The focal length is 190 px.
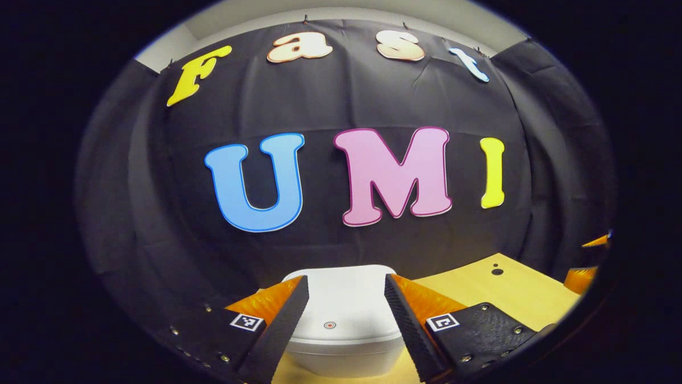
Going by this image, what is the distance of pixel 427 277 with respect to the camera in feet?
1.94

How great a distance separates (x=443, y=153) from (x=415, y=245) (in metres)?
0.35

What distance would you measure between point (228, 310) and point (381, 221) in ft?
1.64

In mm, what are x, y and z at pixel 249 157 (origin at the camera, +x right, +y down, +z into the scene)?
(-278, -121, 494)

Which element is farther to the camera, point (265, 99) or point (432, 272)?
point (432, 272)

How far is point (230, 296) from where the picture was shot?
0.57m

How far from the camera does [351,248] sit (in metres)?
0.55

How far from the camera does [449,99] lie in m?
0.47

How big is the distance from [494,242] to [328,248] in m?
0.72

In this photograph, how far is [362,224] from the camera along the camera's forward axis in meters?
0.53

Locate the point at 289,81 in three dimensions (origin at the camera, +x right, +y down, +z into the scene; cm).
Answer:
(-17.1, -41.2, 47.8)

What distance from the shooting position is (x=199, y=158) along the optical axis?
48.1 centimetres

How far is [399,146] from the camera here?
49.5 cm

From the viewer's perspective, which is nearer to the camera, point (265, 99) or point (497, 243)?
point (265, 99)

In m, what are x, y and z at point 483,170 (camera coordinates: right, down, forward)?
(0.507, -0.094, 0.501)

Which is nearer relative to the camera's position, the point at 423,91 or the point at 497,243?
the point at 423,91

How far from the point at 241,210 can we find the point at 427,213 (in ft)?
1.92

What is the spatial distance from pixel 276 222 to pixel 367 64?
2.184 ft

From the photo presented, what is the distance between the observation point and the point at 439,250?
55.6 centimetres

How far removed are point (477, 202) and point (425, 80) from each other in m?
0.53

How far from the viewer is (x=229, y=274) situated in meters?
0.56
